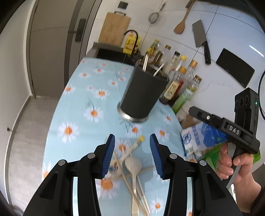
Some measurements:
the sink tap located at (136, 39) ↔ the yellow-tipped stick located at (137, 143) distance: 38.3 inches.
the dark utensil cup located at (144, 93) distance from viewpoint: 10.5 inches.
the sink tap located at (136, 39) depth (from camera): 32.9 inches.
